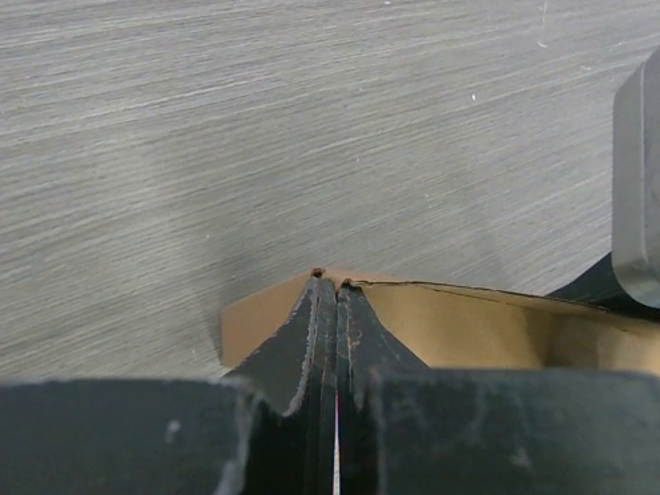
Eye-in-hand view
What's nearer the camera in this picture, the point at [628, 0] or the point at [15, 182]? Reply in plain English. I'd say the point at [15, 182].
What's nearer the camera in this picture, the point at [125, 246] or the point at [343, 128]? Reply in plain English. I'd say the point at [125, 246].
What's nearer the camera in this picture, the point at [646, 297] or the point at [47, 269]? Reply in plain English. I'd say the point at [646, 297].
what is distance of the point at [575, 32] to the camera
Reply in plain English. 43.3 cm.
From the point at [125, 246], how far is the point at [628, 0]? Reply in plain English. My estimate is 49.2 cm.
